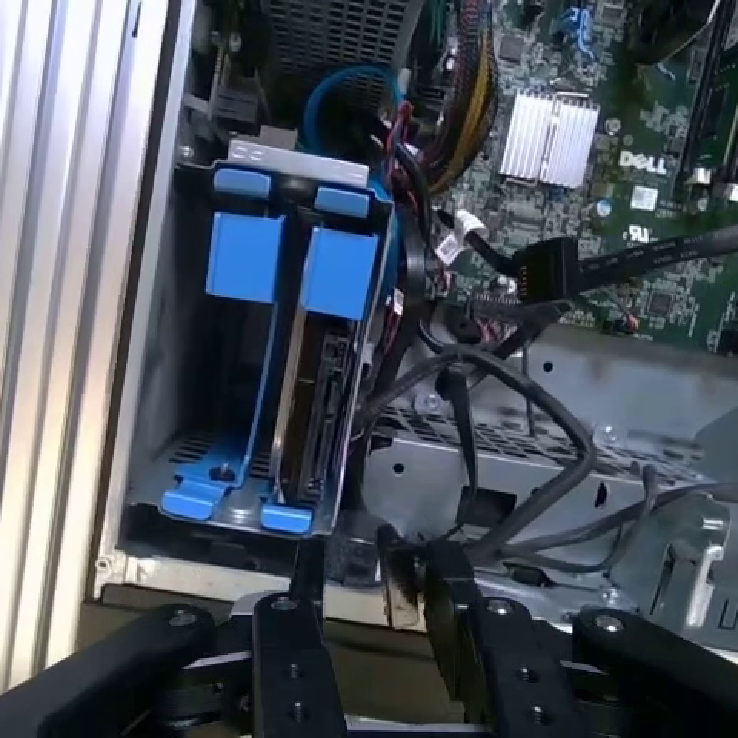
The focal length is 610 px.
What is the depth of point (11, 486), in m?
0.35
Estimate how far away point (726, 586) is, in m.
0.26
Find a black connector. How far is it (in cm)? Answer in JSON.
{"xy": [549, 262], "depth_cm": 13.4}
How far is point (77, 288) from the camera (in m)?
0.34
